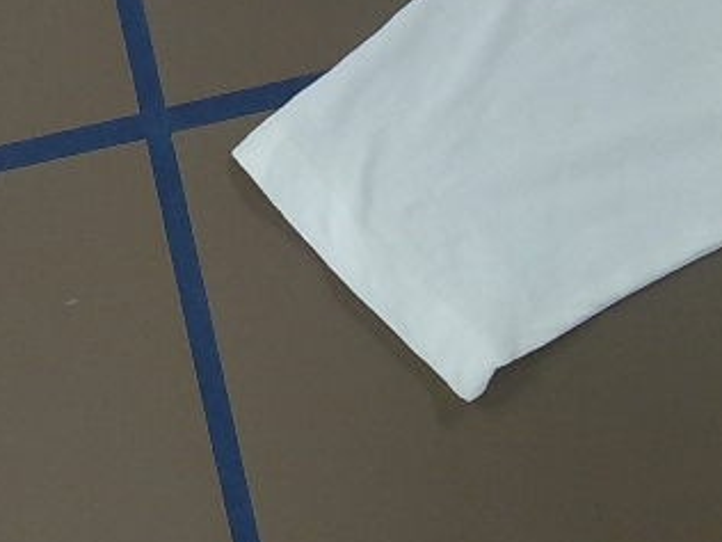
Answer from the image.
camera depth of pixel (647, 92) (mm) = 405
pixel (576, 250) to pixel (634, 277) dist (mm) = 23
depth reading for pixel (634, 277) (mm) = 400
pixel (576, 250) camera depth (mm) = 400
depth reading for pixel (49, 348) (mm) = 392
point-to-point distance pixel (309, 463)–pixel (343, 273) (mm) = 72
